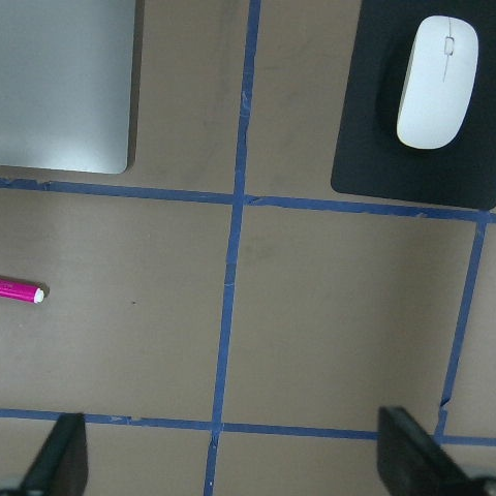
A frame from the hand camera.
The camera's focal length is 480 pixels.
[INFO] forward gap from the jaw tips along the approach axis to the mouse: 27.3 cm
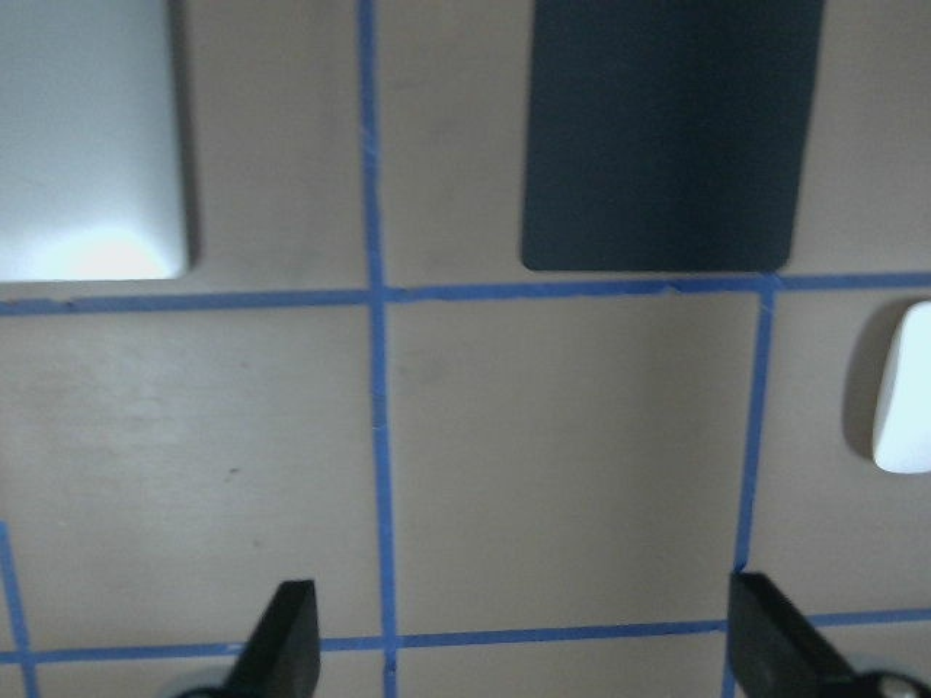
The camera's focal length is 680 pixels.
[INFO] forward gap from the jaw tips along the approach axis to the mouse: 26.5 cm
